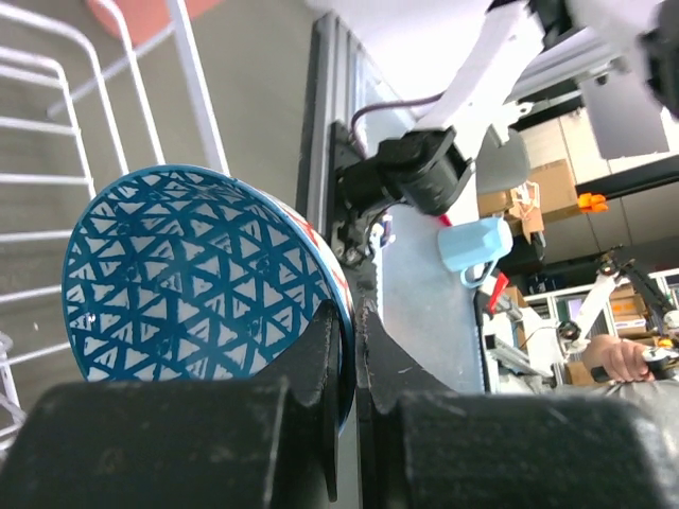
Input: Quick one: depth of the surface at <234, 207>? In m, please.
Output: 0.152 m.
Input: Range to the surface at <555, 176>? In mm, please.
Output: 4145 mm.
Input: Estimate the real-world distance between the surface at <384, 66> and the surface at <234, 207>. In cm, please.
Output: 68.0 cm.
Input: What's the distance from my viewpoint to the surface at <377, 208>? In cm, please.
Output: 50.0 cm.
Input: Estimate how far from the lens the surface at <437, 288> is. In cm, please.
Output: 70.9 cm.
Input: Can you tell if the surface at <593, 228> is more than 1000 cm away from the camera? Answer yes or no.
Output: No.
